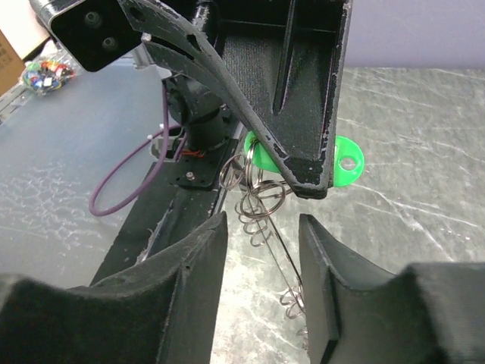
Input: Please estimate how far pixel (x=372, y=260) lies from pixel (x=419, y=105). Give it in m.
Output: roughly 0.332 m
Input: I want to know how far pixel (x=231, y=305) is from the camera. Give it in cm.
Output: Roughly 37.8 cm.
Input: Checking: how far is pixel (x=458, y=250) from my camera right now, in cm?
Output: 36.9 cm or so.
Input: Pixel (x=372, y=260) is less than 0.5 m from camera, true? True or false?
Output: true
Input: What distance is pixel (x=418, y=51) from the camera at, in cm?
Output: Depth: 62.6 cm.
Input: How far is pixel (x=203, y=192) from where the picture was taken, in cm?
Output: Approximately 49.8 cm.
